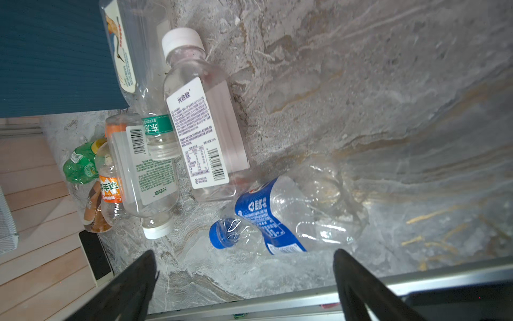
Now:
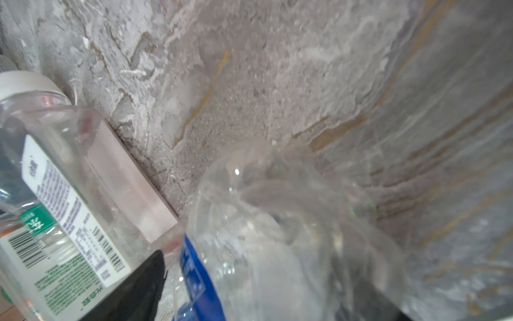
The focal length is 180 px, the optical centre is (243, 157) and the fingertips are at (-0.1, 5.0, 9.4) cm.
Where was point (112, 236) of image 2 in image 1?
[224, 156]
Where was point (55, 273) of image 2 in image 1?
[146, 165]
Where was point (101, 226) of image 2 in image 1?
[220, 149]
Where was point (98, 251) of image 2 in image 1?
[205, 164]
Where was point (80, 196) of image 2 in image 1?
[214, 127]
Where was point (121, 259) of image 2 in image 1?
[224, 173]
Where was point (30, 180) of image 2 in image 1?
[173, 102]
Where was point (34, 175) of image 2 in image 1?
[181, 101]
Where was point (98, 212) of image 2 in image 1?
[220, 140]
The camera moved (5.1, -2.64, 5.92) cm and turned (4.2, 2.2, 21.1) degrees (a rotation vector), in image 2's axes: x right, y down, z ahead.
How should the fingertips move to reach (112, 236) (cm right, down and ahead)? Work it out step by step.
Same point in image 1: (224, 156)
Lens distortion: small
Without the rotation = (224, 156) rotated by (-4.2, -2.2, -21.1) degrees = (220, 177)
Parallax in x = 220 - 112 = 108 px
Pixels from centre = 220 - 243 = -23 px
Depth = (focal length × move right - pixels from centre × move ahead) / parallax = (180 × 5.1 - (-23) × 5.92) / 108 = (918 - (-136.16)) / 108 = 1054.16 / 108 = 9.8 cm
Right of the camera ≈ -7.2 cm
Down from the camera ≈ 4.0 cm
Offset = (right, down, depth) - fingertips = (-7.2, 4.0, 9.8) - (-0.1, 5.0, 9.4) = (-7.1, -1.0, 0.4) cm
Between the fingers? no
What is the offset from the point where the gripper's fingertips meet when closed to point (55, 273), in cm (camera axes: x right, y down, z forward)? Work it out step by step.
Same point in image 1: (146, 165)
Lens distortion: small
Without the rotation = (146, 165) rotated by (-4.2, -2.2, -21.1) degrees = (148, 215)
Parallax in x = 148 - 55 = 93 px
Pixels from centre = 148 - 243 = -95 px
Depth = (focal length × move right - pixels from centre × move ahead) / parallax = (180 × 5.1 - (-95) × 5.92) / 93 = (918 - (-562.4)) / 93 = 1480.4 / 93 = 15.9 cm
Right of the camera ≈ -16.7 cm
Down from the camera ≈ 9.7 cm
Offset = (right, down, depth) - fingertips = (-16.7, 9.7, 15.9) - (-0.1, 5.0, 9.4) = (-16.6, 4.7, 6.5) cm
Between the fingers? no
